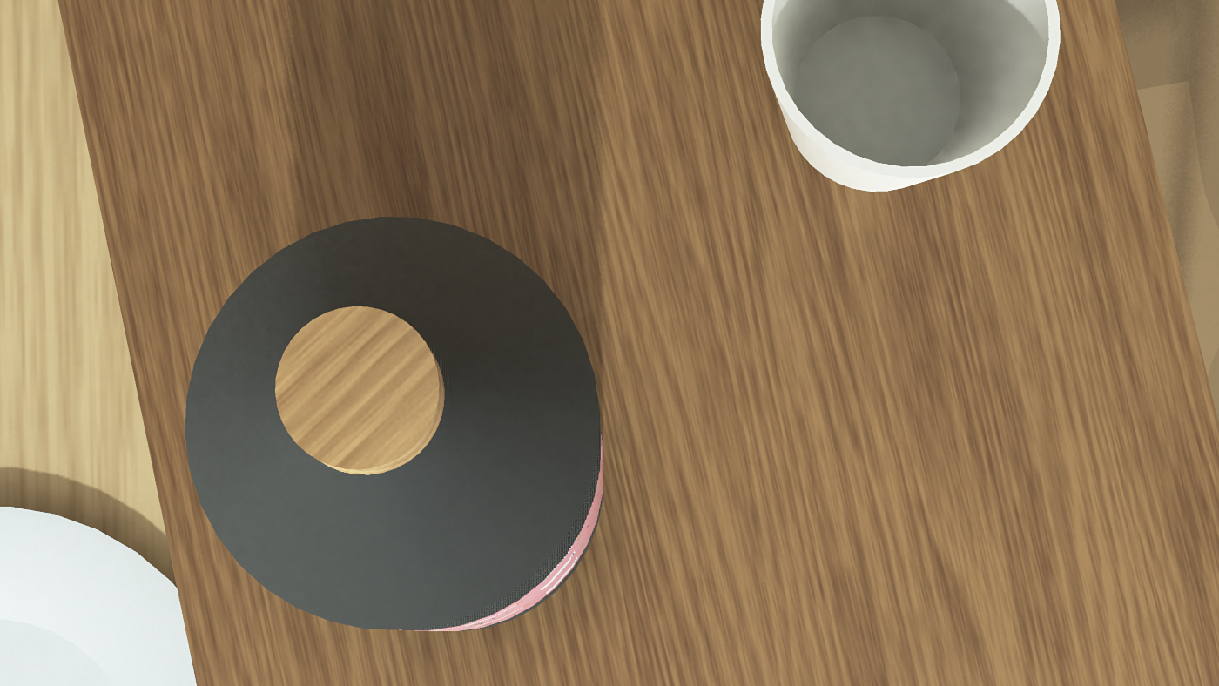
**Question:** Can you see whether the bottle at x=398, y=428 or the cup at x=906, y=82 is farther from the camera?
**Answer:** cup

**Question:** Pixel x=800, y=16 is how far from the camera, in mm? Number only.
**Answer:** 769

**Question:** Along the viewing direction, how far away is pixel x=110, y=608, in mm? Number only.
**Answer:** 1028

